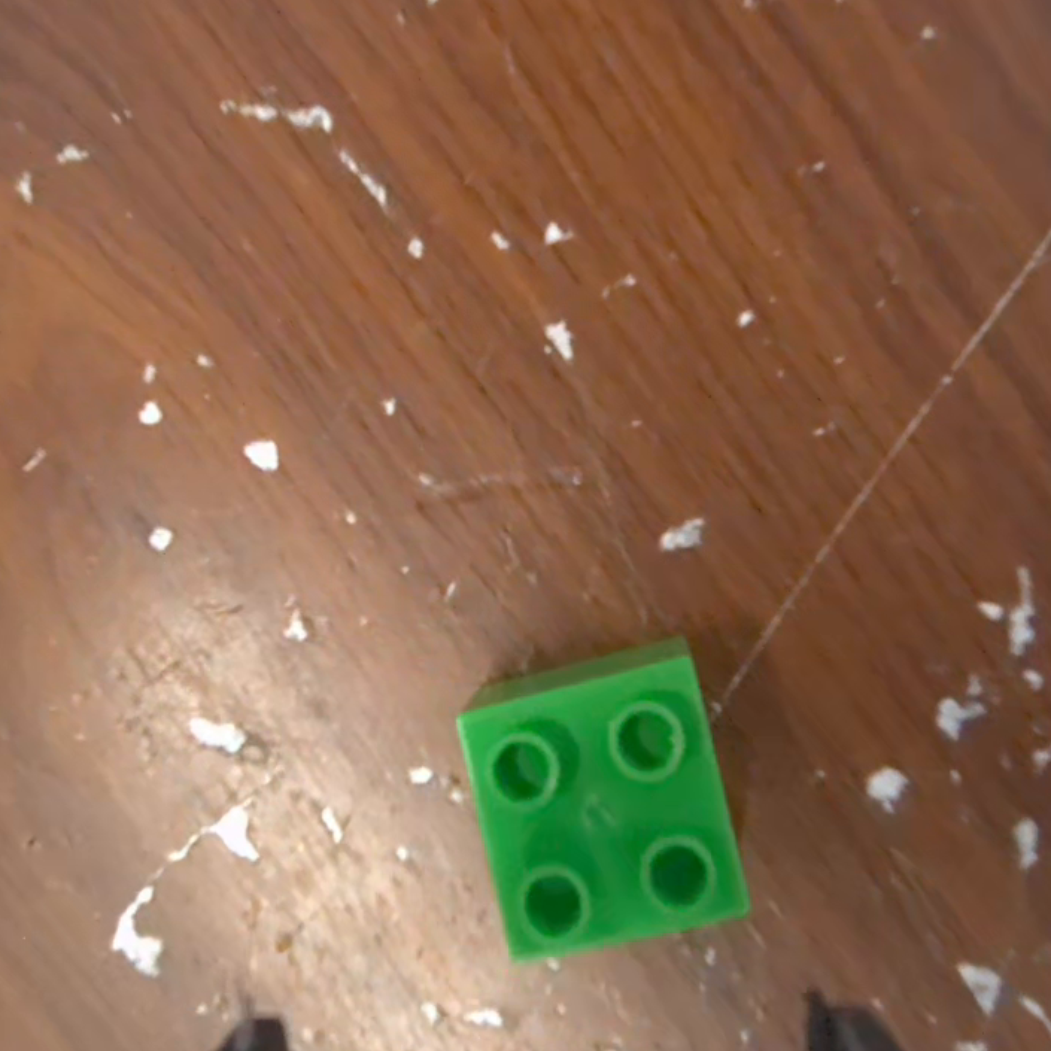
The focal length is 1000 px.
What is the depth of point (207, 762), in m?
0.154
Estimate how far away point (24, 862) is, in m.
0.158
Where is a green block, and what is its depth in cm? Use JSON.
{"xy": [586, 743], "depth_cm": 12.9}
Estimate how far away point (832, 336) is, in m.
0.145
